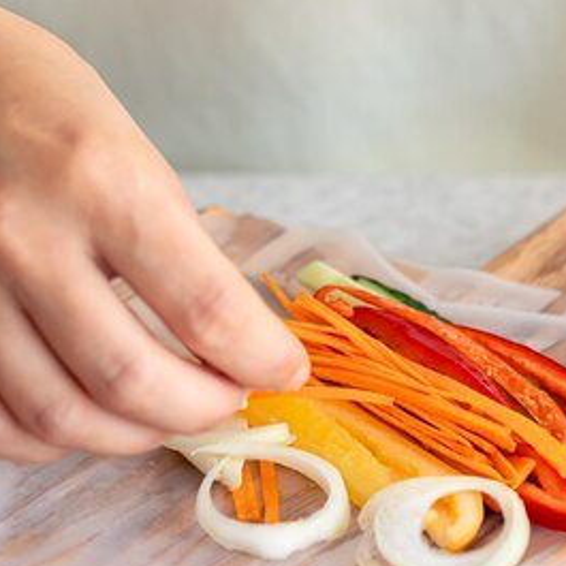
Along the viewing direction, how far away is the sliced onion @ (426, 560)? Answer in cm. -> 68.2
